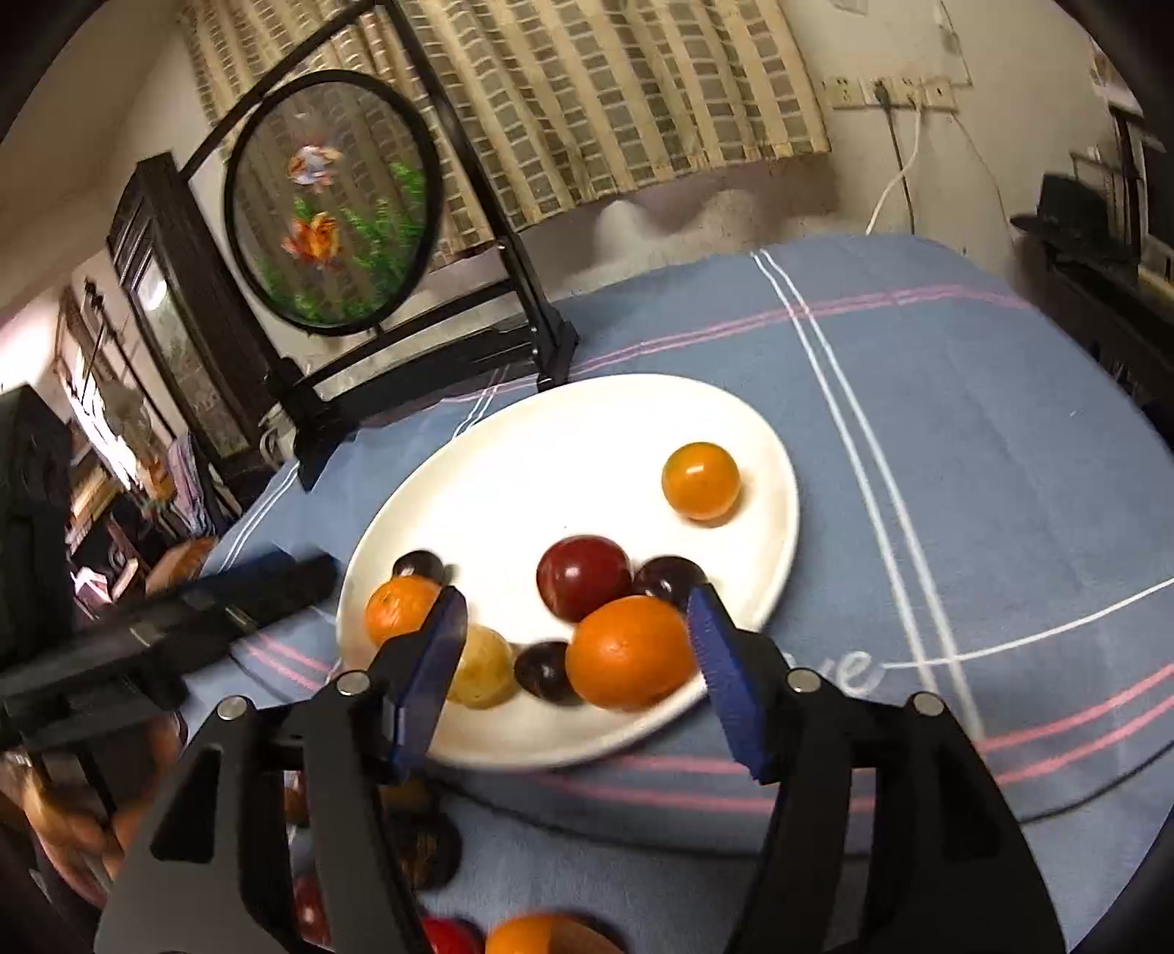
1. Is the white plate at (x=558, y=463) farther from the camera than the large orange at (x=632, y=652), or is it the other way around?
It's the white plate.
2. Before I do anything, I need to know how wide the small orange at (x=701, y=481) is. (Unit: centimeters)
About 3.7 cm.
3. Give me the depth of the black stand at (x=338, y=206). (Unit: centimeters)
The black stand at (x=338, y=206) sits about 33.6 cm away.
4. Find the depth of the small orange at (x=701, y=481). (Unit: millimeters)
202 mm from the camera.
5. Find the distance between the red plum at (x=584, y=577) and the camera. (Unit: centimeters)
It's about 17.7 cm away.
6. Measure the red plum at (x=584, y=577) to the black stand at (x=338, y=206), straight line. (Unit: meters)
Roughly 0.420 m in a straight line.
